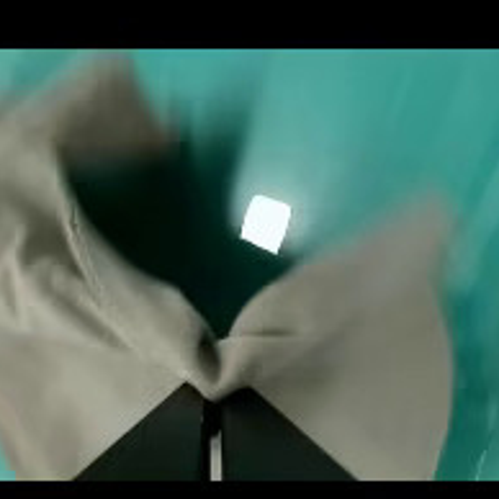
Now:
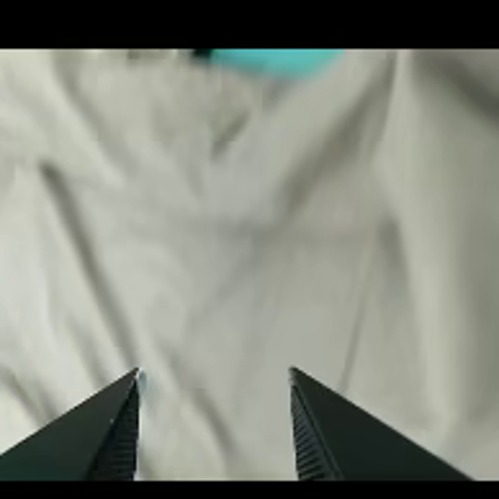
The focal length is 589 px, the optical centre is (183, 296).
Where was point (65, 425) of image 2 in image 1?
on the gripper
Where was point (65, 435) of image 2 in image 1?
on the gripper
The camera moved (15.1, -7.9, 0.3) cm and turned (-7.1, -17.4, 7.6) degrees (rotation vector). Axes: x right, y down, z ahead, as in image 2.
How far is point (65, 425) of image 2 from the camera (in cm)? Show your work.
Match in image 1: it moves with the camera, so can't triangulate
Depth by eye ≈ 12.8 cm
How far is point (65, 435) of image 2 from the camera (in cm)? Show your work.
Match in image 1: it moves with the camera, so can't triangulate
Depth by eye ≈ 12.2 cm
